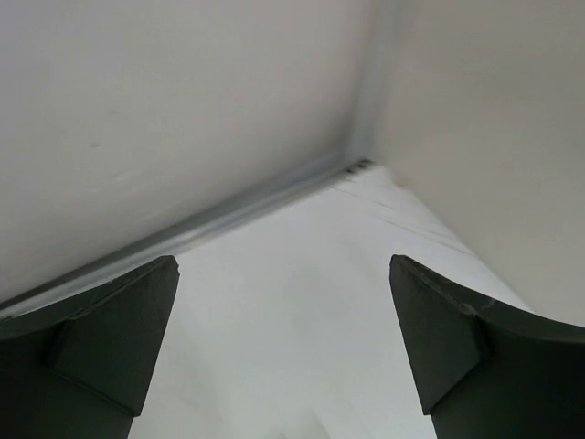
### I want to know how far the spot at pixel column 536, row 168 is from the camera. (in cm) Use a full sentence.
The camera is separated from the spot at pixel column 536, row 168 by 44 cm.

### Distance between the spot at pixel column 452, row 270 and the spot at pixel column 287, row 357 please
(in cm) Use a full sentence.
In the real scene, the spot at pixel column 452, row 270 and the spot at pixel column 287, row 357 are separated by 29 cm, point to point.

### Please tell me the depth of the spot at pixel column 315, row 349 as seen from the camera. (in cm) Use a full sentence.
The camera is separated from the spot at pixel column 315, row 349 by 47 cm.

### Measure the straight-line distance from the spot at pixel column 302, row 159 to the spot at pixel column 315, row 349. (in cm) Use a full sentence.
The spot at pixel column 302, row 159 and the spot at pixel column 315, row 349 are 38 cm apart.

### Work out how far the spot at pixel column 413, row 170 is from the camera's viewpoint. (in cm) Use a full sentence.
From where the picture was taken, the spot at pixel column 413, row 170 is about 64 cm away.

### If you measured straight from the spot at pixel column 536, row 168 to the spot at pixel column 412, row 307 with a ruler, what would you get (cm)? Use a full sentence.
The real-world distance between the spot at pixel column 536, row 168 and the spot at pixel column 412, row 307 is approximately 42 cm.

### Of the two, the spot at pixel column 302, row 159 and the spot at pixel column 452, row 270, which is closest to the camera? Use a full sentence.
For the spot at pixel column 302, row 159 versus the spot at pixel column 452, row 270, closer to the camera is the spot at pixel column 452, row 270.

